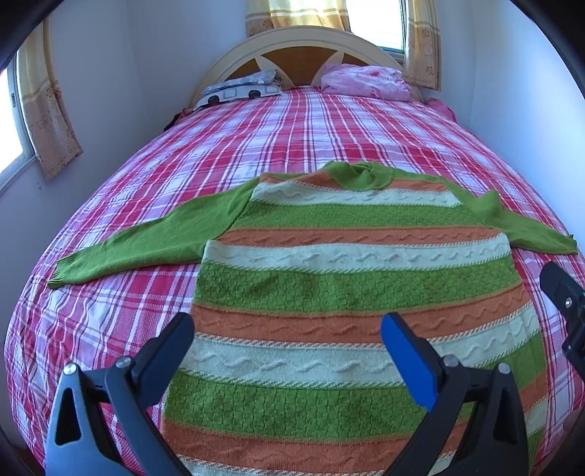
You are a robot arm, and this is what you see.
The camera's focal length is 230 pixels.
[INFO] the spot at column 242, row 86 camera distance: 116.6 cm
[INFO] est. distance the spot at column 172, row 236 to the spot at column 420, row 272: 33.4 cm
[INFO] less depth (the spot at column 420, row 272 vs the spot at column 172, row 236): the spot at column 420, row 272
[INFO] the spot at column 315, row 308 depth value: 20.3 cm
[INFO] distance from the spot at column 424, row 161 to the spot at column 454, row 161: 10.9 cm
